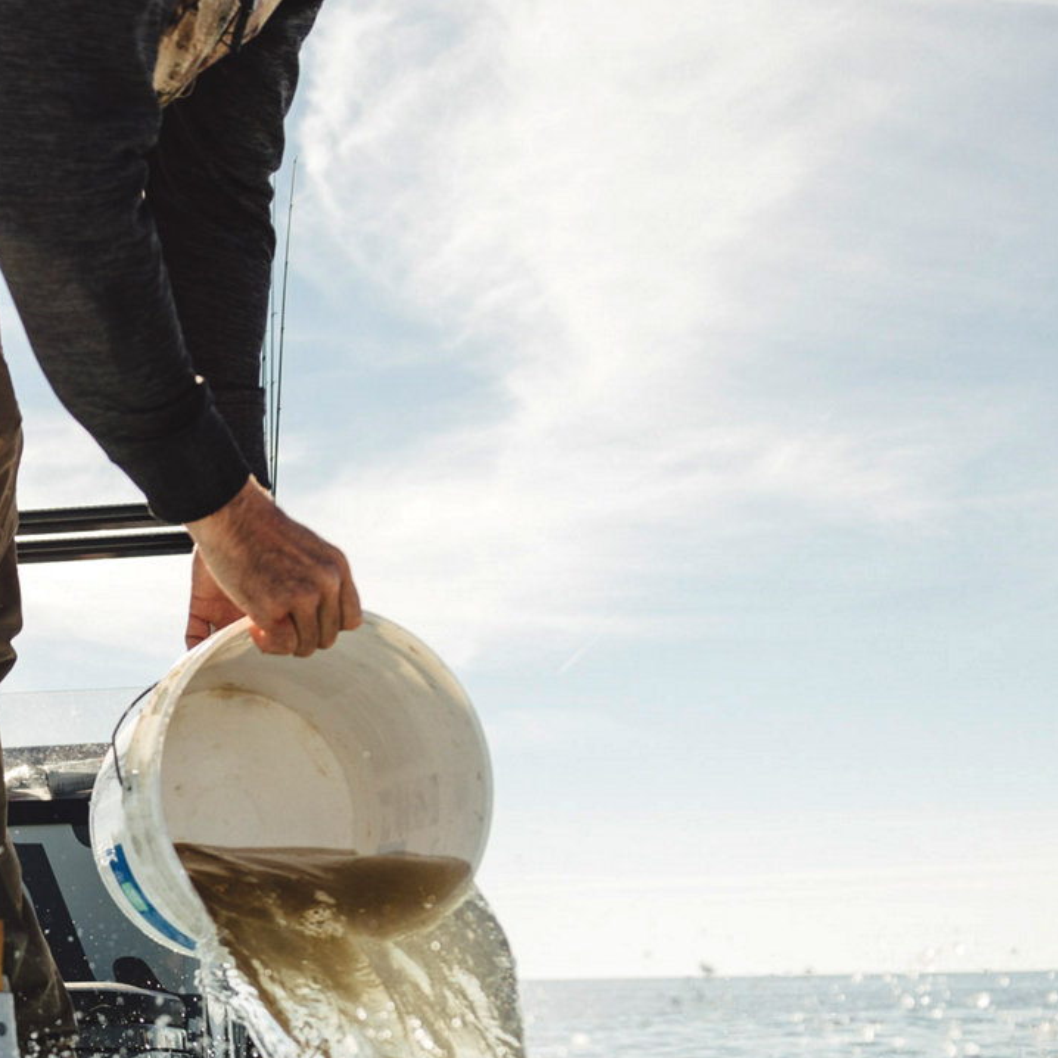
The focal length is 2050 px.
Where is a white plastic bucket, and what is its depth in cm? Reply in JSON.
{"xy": [286, 765], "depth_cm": 208.2}
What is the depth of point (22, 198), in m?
1.505
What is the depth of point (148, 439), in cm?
158.1
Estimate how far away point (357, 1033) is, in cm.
174.1
